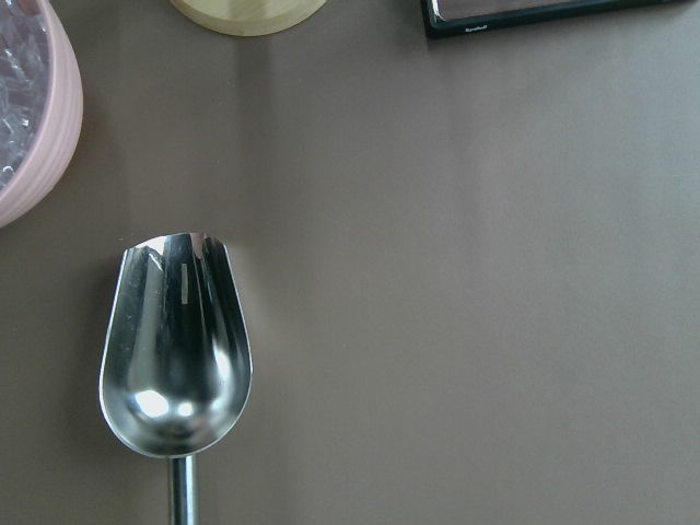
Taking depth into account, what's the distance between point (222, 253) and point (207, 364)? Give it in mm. roughly 76 mm
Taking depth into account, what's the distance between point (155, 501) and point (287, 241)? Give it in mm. roughly 207 mm
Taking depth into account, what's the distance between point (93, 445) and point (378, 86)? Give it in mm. roughly 329 mm
